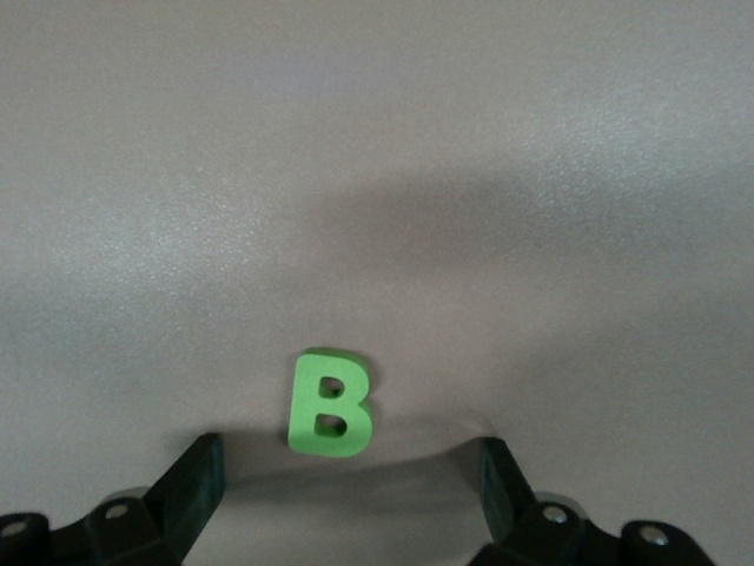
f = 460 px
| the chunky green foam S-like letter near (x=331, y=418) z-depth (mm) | 140 |
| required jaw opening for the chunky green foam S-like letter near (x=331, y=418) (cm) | 2.2 |
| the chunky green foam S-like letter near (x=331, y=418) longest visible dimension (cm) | 3.2 |
